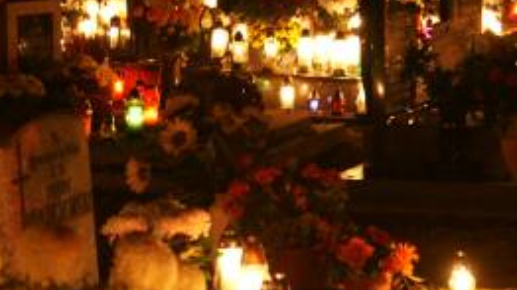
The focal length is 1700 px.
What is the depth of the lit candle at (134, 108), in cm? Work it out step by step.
Edge pixels: (134, 86), (135, 130)
True size ~ 24.2 cm
Size in pixels = sqrt((135 - 134)**2 + (130 - 86)**2) = 44 px
Distance = focal length * true size / size in pixels = 1700 * 24.2 / 44 = 935.0 cm
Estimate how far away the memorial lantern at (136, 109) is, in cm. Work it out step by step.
Edge pixels: (134, 87), (134, 130)
True size ~ 23.6 cm
Size in pixels = 130 - 87 = 43 px
Distance = focal length * true size / size in pixels = 1700 * 23.6 / 43 = 933.0 cm
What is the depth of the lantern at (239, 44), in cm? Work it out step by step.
Edge pixels: (238, 28), (238, 64)
True size ~ 26.0 cm
Size in pixels = 64 - 28 = 36 px
Distance = focal length * true size / size in pixels = 1700 * 26.0 / 36 = 1227.8 cm
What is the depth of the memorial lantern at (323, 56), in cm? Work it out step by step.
Edge pixels: (324, 34), (321, 72)
True size ~ 26.6 cm
Size in pixels = sqrt((324 - 321)**2 + (72 - 34)**2) = 38 px
Distance = focal length * true size / size in pixels = 1700 * 26.6 / 38 = 1190.0 cm
